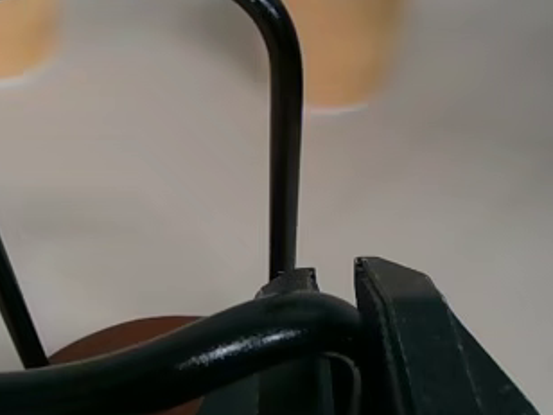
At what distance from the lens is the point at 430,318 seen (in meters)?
0.076

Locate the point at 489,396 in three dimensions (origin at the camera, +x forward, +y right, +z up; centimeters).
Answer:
(6.9, 2.0, -1.8)

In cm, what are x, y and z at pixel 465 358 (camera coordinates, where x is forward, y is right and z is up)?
(7.2, 1.9, -1.5)

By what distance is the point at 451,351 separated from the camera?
7.2 cm

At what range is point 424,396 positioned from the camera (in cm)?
6.7

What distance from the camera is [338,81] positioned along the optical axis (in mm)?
316

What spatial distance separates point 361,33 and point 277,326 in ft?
0.825

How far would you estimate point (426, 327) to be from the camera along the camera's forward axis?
75 mm

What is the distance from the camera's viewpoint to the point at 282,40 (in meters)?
0.113

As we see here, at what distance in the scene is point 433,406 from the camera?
0.217 feet

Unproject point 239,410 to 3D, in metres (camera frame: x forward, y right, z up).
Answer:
(0.067, -0.003, -0.019)

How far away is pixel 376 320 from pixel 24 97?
27.5 cm

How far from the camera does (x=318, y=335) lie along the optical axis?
0.231 ft

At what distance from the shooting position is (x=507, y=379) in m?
0.071
